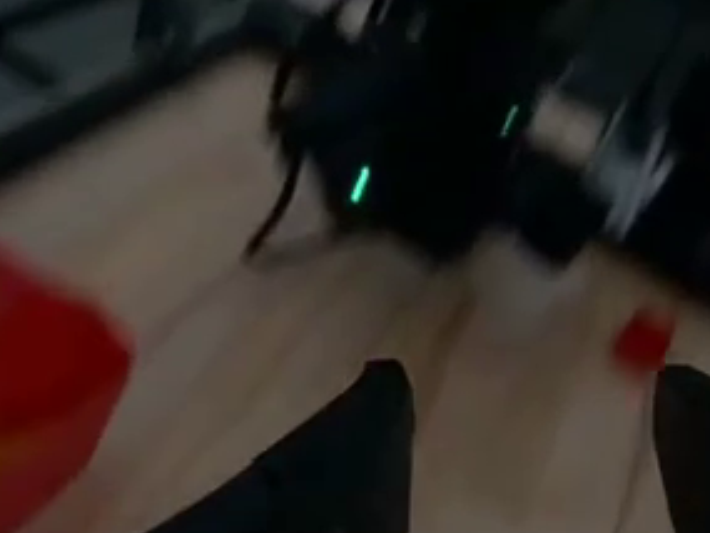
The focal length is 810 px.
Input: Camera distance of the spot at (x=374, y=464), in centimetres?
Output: 7.8 centimetres
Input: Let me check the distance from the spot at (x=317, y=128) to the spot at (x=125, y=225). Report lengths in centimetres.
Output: 15.1 centimetres
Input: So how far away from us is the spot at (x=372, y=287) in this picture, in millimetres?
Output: 506 millimetres
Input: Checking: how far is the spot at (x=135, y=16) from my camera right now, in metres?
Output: 2.314 metres
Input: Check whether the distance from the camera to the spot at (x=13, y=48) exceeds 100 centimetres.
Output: Yes
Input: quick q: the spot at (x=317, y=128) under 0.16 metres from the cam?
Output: No
